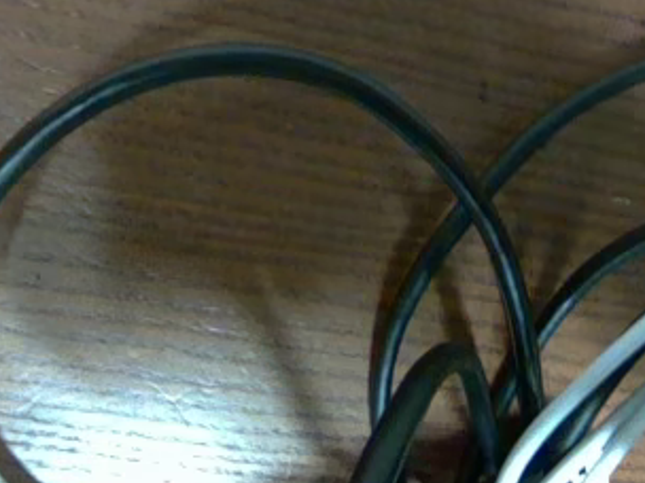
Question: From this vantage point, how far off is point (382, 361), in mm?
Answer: 136mm from the camera.

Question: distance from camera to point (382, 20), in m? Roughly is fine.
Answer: About 0.13m.

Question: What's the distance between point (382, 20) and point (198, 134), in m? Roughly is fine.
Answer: 0.04m

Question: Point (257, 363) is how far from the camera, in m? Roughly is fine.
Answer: Point (257, 363) sits about 0.13m away.

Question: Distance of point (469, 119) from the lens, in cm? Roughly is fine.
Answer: 14cm, roughly.

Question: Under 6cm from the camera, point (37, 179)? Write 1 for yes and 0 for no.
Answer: 0

